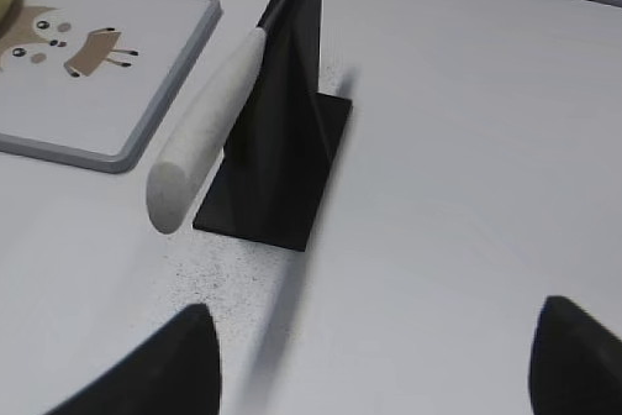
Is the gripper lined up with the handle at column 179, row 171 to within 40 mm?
No
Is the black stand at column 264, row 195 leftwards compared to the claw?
Yes
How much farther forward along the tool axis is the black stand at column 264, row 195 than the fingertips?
Around 26.6 cm to go.
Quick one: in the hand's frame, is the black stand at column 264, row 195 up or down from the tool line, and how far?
It's 7.4 cm down in the gripper's frame.
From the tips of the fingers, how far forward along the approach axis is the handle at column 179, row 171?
Around 14.6 cm forward.
